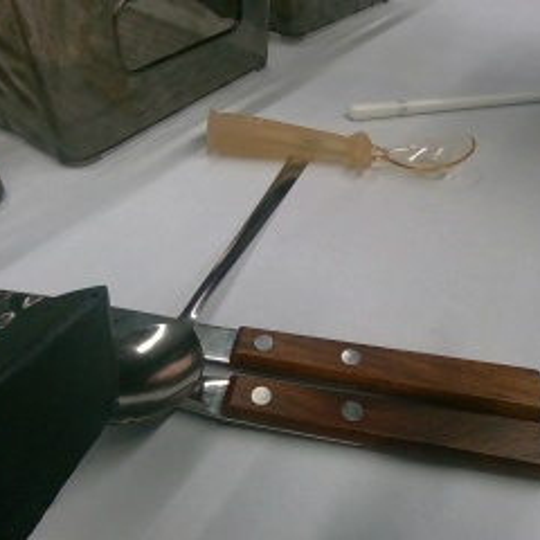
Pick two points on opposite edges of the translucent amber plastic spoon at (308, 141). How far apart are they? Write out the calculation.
Physical span ≈ 13.4 cm
Edge pixels: (207, 131), (466, 159)
Span in the image = √((466 - 207)² + (159 - 131)²) = 261 px
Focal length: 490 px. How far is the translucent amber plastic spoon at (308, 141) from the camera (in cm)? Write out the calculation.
Depth = focal length · physical span / span in the image = 490 · 13.4 / 261 = 25.2 cm
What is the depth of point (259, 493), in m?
0.132
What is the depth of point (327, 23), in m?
0.355
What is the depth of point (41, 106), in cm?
20.0
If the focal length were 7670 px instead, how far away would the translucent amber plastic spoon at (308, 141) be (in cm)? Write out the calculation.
Depth = focal length · physical span / span in the image = 7670 · 13.4 / 261 = 393.8 cm
